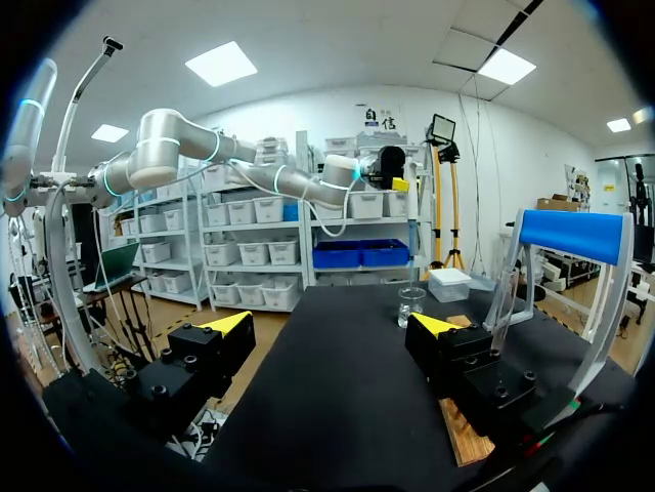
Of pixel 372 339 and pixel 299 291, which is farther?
pixel 299 291

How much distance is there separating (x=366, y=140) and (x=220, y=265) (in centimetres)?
212.5

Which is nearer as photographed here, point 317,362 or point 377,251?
point 317,362

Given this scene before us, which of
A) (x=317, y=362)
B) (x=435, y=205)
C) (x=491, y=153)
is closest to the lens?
(x=317, y=362)

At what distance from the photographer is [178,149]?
15.67 inches

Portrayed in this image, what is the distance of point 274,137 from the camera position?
1.891 metres

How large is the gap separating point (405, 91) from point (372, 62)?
673 millimetres

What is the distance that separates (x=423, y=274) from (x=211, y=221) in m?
2.437

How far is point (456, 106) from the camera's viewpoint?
2.094 meters

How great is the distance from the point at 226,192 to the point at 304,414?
8.490 ft

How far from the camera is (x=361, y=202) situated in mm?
1775

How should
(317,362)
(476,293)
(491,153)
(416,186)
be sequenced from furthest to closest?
(491,153)
(476,293)
(416,186)
(317,362)

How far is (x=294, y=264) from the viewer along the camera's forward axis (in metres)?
2.023

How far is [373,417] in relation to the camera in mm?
214

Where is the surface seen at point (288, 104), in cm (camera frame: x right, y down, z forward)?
(-55.2, -171.7, 230.4)

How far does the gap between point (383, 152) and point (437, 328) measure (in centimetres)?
49.5

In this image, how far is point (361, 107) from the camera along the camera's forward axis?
2.229 m

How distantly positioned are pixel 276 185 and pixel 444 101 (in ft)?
8.900

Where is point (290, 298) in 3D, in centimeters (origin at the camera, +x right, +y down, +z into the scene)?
(-41.0, 57.6, 205.0)

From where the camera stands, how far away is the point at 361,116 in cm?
224.5

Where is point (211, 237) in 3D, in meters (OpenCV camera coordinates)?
(-1.598, -0.038, 2.555)

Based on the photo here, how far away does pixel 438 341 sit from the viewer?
0.068 m

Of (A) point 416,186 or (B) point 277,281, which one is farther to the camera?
(B) point 277,281
